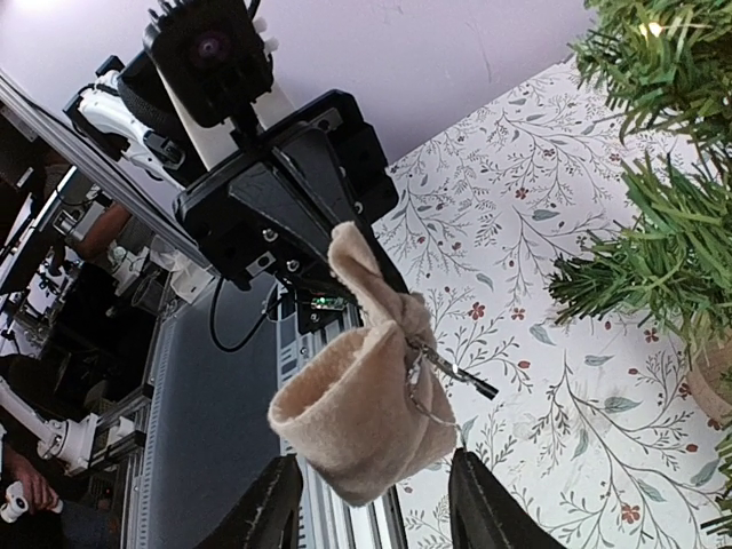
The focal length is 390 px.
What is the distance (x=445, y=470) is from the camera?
312mm

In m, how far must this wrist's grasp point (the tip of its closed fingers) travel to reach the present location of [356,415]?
0.019

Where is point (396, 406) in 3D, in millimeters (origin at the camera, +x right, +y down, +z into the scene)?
(7, 35, 98)

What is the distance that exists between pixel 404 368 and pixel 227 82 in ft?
0.376

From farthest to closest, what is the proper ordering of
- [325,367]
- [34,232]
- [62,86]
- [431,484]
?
[34,232]
[62,86]
[431,484]
[325,367]

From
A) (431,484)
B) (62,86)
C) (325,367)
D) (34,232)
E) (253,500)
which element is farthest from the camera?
(34,232)

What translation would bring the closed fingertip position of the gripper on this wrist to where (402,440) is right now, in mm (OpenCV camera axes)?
(8, -6, 7)

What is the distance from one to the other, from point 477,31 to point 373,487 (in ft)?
2.272

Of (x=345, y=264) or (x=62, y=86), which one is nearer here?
(x=345, y=264)

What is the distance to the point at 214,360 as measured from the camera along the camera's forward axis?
0.629m

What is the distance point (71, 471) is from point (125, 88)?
100.8 centimetres

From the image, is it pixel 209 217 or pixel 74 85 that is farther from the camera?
pixel 74 85

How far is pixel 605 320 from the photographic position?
0.301 m

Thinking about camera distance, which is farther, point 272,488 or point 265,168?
point 265,168

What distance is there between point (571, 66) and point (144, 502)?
1040mm

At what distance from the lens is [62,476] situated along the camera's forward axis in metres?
0.718

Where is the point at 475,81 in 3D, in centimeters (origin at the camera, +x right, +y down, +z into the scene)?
(19.3, -34.4, 63.0)

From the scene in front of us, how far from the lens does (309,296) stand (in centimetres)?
54.5

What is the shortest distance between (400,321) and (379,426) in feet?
0.108

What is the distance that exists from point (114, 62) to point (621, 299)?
0.523 metres

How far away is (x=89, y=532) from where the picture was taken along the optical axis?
2.015ft

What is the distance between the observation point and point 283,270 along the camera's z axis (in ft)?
0.607

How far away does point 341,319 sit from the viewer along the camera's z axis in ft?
1.651

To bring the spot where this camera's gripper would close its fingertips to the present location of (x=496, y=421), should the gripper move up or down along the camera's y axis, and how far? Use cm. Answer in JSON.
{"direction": "down", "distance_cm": 7.8}

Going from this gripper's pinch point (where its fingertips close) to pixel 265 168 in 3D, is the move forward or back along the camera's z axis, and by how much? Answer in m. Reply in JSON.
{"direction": "forward", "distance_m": 0.056}

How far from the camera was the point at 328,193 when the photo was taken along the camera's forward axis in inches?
5.55

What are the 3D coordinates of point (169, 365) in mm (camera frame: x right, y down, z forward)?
(-413, 193, 727)
